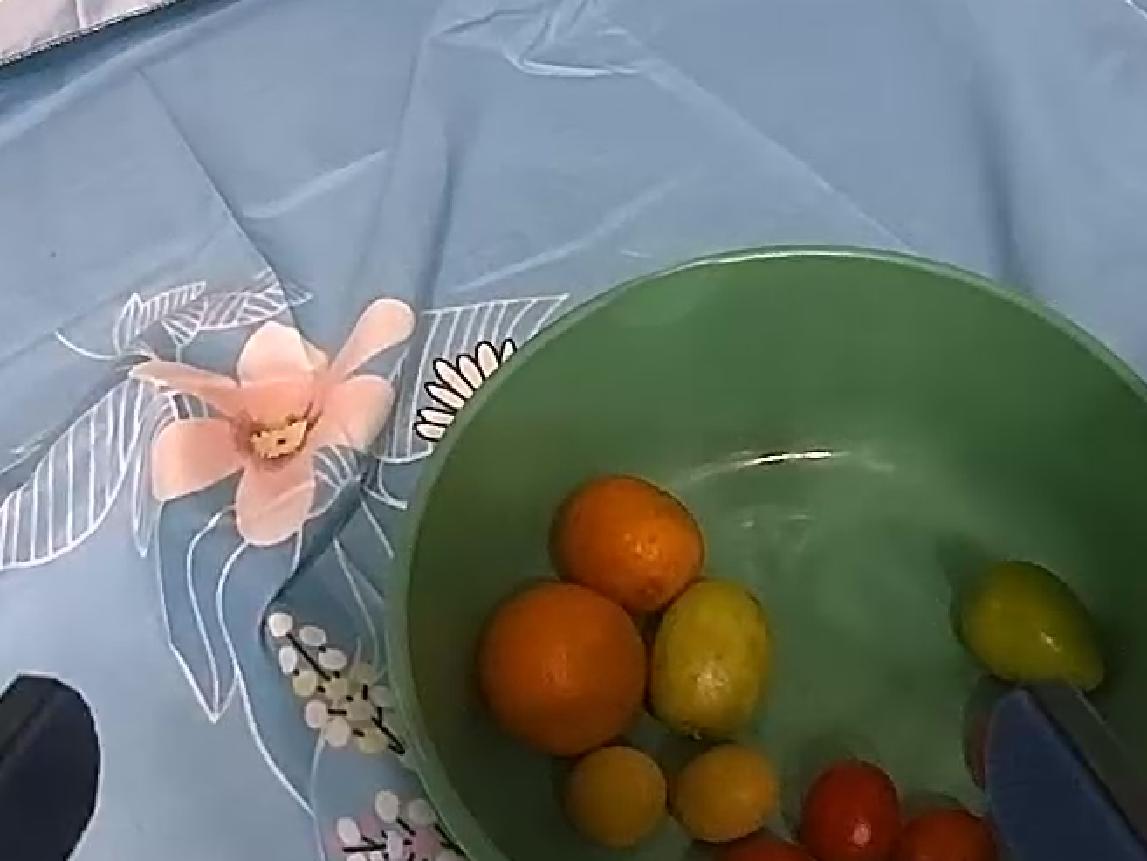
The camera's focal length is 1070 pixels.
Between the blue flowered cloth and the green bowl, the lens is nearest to the green bowl.
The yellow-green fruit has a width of 3 centimeters.
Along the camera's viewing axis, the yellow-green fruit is 27 centimeters out.
